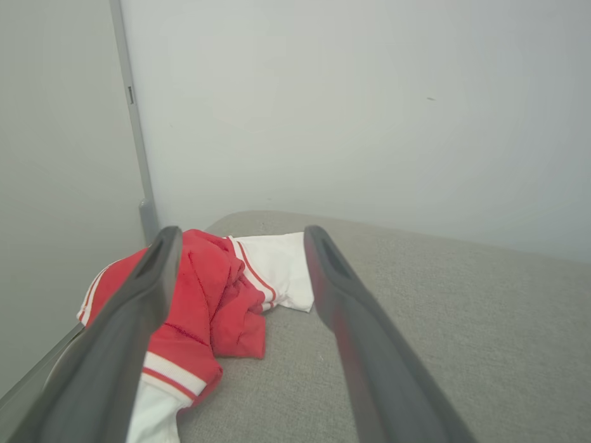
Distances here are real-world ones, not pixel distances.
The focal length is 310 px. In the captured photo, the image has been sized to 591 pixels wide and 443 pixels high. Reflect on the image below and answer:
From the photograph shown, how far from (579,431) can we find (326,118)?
507 mm

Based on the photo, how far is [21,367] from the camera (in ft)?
1.66

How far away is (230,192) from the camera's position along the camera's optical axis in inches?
28.19

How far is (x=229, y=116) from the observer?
0.63m

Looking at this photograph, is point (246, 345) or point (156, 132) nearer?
point (246, 345)

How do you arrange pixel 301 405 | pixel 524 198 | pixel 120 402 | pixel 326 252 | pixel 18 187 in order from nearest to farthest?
pixel 120 402 → pixel 326 252 → pixel 301 405 → pixel 18 187 → pixel 524 198

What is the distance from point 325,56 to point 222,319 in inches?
18.42

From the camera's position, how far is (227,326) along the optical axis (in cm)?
26.4

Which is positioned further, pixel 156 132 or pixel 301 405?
pixel 156 132

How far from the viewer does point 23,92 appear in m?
0.43

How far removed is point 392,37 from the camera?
497mm

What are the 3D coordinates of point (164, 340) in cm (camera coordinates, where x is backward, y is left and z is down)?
(-21.6, 9.5, 8.6)

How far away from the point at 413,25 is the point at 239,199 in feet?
1.52

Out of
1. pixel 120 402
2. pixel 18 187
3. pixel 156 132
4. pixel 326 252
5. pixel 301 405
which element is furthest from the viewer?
pixel 156 132

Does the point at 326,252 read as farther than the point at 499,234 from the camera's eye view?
No

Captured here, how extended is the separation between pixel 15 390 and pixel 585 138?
1.05 meters

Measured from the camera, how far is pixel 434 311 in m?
0.32

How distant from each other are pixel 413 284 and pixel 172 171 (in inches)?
23.94

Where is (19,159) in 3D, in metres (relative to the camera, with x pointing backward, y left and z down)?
(-0.440, 0.448, -0.102)

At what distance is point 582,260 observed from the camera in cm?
57.6

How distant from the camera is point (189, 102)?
0.64m

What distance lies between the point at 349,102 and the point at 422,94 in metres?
0.12

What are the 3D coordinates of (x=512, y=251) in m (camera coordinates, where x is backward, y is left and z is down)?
(-0.429, -0.274, 0.039)
